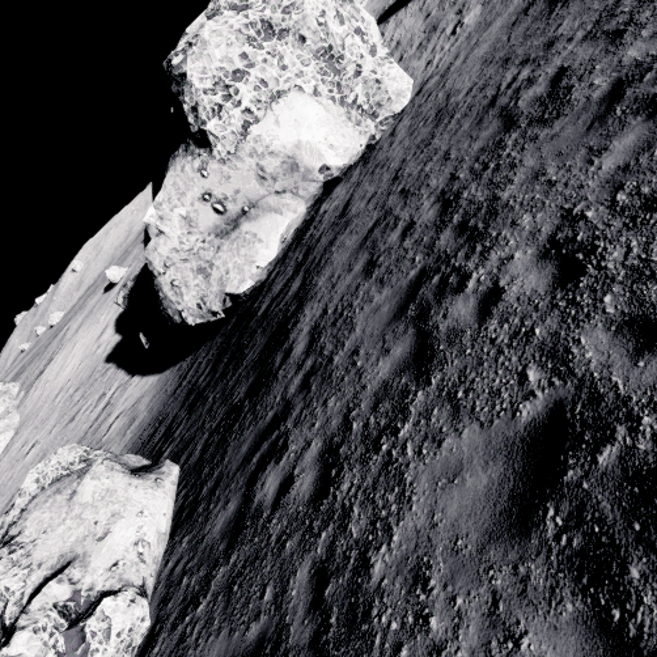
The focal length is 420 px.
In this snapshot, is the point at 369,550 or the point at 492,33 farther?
the point at 492,33

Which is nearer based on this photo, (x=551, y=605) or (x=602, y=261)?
(x=551, y=605)

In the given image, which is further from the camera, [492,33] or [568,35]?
[492,33]

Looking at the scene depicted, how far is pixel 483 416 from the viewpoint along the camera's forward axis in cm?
434

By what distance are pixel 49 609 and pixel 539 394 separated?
24.7 feet

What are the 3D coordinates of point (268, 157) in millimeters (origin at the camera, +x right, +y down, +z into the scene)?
(-2036, -5909, 14308)

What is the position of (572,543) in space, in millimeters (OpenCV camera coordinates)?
(1756, 1540, 3008)

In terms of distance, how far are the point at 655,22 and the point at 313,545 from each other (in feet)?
31.2

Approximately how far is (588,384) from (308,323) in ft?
24.0

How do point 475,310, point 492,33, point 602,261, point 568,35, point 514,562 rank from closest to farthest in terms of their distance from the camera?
point 514,562 → point 602,261 → point 475,310 → point 568,35 → point 492,33

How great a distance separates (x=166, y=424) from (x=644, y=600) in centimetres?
1644

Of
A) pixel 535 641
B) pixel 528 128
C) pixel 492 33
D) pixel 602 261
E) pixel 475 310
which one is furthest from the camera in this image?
pixel 492 33

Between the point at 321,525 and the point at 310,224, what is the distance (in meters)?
13.7

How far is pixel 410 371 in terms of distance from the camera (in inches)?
231

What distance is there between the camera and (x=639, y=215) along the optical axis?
4.39 m

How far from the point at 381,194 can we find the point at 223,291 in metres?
7.34

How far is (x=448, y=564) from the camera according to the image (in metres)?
3.64

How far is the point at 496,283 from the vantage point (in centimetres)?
555

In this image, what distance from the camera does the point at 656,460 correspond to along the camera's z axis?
115 inches

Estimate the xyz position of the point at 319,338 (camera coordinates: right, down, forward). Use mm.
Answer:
(-176, 200, 9271)

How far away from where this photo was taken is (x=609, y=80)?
21.3 feet

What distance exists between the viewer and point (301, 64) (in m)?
13.8

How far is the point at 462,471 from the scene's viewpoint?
412 centimetres
